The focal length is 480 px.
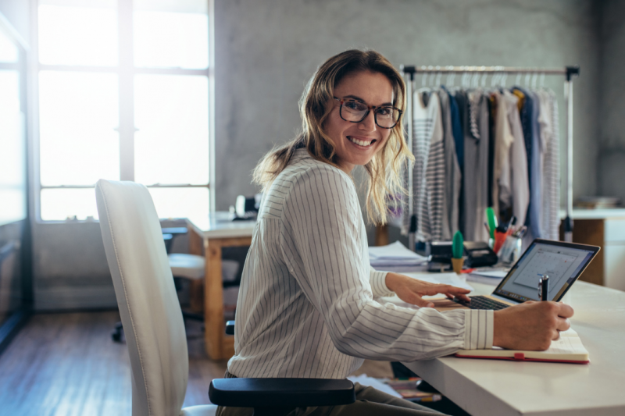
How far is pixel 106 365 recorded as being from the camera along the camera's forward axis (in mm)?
2732

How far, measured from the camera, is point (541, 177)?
3.03m

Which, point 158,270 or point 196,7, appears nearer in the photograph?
point 158,270

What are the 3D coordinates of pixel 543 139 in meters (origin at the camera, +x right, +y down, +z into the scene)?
(1.47, -0.44, 3.05)

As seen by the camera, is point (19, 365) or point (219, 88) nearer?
point (19, 365)

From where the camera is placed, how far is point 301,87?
4.37m

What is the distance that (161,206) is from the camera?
14.7ft

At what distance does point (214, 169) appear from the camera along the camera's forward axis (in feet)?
14.2

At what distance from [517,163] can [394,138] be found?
78.0 inches

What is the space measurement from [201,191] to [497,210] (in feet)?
8.86

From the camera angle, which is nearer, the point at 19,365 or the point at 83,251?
the point at 19,365

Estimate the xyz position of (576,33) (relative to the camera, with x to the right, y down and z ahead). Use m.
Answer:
(2.53, -1.68, 4.57)

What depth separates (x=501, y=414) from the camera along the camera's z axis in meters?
0.60

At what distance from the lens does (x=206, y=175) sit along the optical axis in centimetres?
453

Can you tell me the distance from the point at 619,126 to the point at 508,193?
7.09 feet

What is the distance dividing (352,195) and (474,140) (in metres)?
2.38

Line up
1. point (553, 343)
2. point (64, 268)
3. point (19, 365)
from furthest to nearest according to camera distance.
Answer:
point (64, 268) > point (19, 365) > point (553, 343)

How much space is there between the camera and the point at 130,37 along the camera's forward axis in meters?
4.22

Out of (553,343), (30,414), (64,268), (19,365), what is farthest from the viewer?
(64,268)

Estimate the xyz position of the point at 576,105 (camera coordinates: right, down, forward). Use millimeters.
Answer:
(2517, -974, 4547)

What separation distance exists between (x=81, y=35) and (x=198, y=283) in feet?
8.05

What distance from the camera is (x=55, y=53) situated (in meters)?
4.20

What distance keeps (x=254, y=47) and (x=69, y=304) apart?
9.09 feet
